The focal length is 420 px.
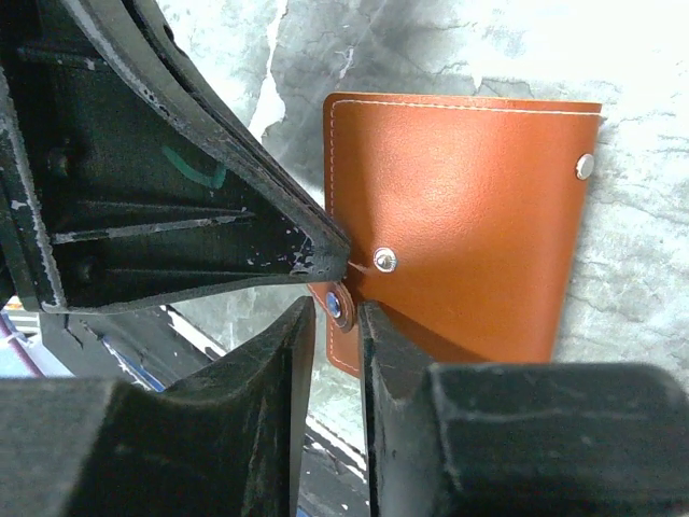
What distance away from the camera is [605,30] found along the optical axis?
110mm

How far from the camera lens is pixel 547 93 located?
0.121 m

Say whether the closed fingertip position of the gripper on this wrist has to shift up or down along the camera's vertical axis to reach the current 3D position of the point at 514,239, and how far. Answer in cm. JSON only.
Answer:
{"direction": "up", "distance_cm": 2.1}

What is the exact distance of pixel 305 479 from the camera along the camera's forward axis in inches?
8.61

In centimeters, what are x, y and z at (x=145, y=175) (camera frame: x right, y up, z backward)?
(-5.0, 2.0, -10.3)

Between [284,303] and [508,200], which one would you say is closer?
[508,200]

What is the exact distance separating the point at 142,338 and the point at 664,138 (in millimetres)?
283

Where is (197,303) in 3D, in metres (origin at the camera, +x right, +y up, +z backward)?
(-0.086, -0.026, -0.233)

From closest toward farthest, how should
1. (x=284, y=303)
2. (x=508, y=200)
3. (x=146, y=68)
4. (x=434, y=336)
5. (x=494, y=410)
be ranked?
(x=494, y=410) → (x=146, y=68) → (x=508, y=200) → (x=434, y=336) → (x=284, y=303)

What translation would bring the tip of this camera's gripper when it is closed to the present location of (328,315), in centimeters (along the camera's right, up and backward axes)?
(-0.6, -0.6, -1.0)

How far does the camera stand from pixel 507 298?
122 mm

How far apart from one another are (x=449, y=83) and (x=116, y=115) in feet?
0.315

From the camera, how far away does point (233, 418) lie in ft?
0.188

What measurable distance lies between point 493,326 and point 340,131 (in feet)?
0.251

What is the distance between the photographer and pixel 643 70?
10.8 centimetres

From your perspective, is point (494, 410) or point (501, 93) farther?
point (501, 93)

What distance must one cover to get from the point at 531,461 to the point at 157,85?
0.307 ft

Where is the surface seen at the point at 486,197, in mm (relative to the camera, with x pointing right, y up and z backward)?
(37, 16, -116)

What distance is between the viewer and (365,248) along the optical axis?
0.467ft

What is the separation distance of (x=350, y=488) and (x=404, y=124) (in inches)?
6.72

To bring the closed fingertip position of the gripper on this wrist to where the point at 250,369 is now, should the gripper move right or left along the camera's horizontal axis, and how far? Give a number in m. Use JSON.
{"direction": "left", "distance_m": 0.017}

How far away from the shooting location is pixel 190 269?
0.120 metres

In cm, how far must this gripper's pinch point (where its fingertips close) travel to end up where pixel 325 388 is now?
6.6

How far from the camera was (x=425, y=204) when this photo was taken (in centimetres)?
12.6

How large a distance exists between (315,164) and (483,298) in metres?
0.085

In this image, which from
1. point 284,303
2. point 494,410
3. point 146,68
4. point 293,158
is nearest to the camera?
point 494,410

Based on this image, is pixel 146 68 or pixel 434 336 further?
pixel 434 336
